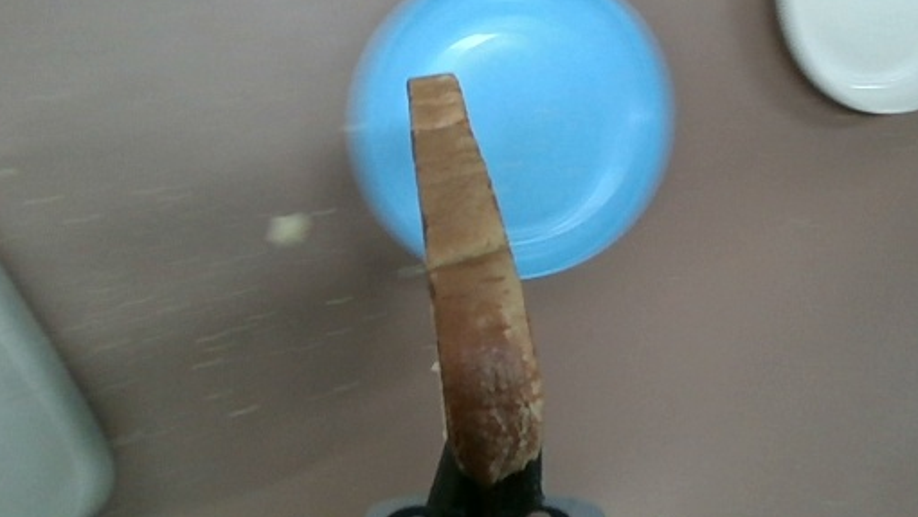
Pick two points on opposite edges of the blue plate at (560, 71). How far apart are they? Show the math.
True span ≈ 21.2 cm
Edges: (352, 82), (668, 147)
Span in the image = √((668 − 352)² + (147 − 82)²) = 323 px
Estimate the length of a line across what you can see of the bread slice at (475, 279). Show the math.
True span ≈ 1.9 cm
Edges: (428, 285), (518, 274)
Span in the image = √((518 − 428)² + (285 − 274)²) = 91 px
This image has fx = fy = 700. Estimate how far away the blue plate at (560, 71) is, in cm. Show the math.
Distance from the camera = focal length × true span ÷ span in the image = 700 × 21.2 ÷ 323 = 45.9 cm
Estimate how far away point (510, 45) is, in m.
0.445
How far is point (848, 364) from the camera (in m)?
0.584
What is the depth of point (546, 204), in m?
0.474
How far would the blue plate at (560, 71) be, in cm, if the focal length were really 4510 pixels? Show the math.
Distance from the camera = focal length × true span ÷ span in the image = 4510 × 21.2 ÷ 323 = 296.0 cm
